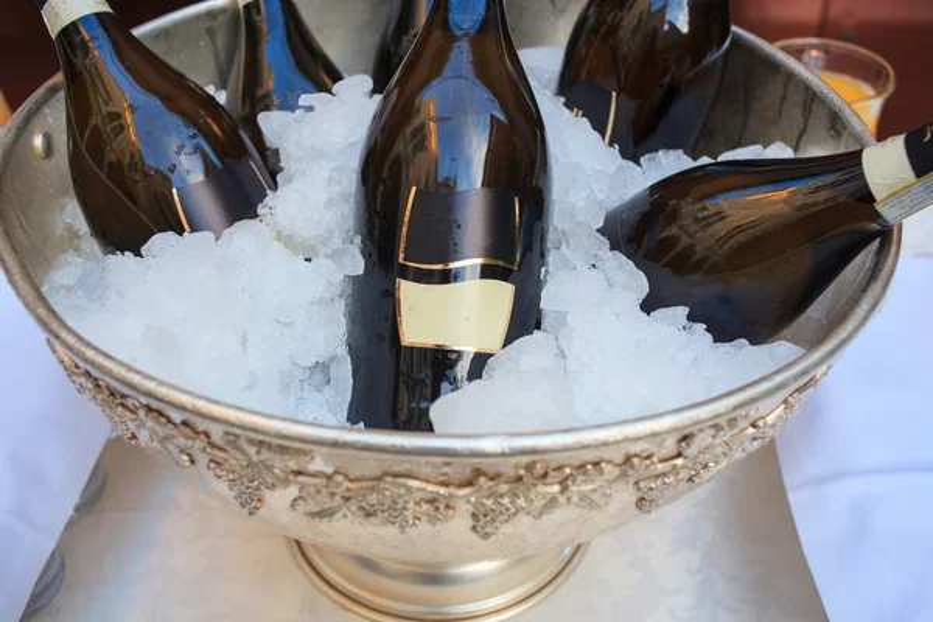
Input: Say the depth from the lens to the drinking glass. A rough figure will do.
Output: 68 cm
